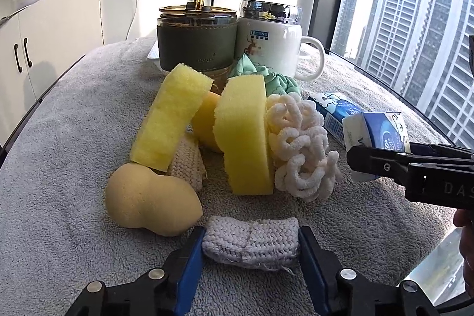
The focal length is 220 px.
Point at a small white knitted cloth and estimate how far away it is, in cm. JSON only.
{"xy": [251, 245], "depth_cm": 10.7}
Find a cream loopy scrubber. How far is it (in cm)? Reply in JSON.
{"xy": [302, 147], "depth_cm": 12.3}
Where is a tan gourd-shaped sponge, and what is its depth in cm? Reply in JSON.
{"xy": [149, 201], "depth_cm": 10.4}
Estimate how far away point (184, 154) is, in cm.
14.3
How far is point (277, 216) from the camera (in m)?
0.142
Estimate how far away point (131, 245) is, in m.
0.116
